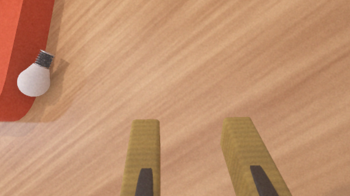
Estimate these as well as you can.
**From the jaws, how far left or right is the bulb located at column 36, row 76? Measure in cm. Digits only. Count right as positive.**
-12.0

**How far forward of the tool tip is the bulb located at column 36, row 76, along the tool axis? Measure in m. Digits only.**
0.113

